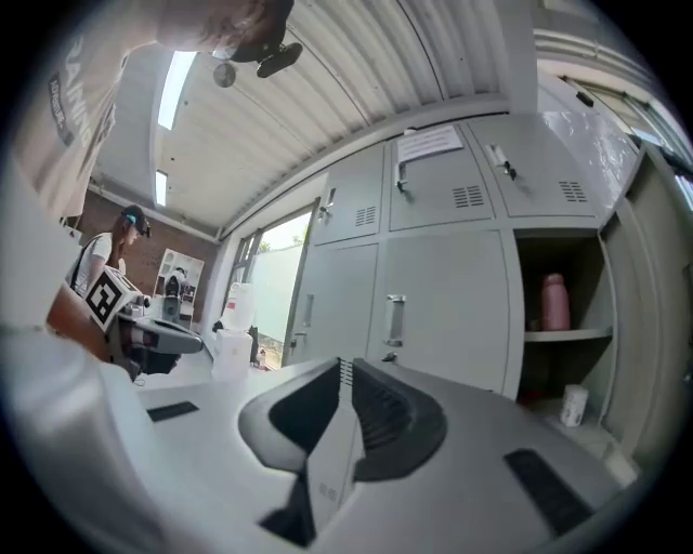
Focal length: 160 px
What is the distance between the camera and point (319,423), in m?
0.070 m.

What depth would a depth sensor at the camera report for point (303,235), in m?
2.039 m from the camera.

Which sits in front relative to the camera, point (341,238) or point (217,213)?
That would be point (341,238).

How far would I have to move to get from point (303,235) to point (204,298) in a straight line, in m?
~3.425 m

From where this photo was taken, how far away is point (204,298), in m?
About 3.255 m from the camera.

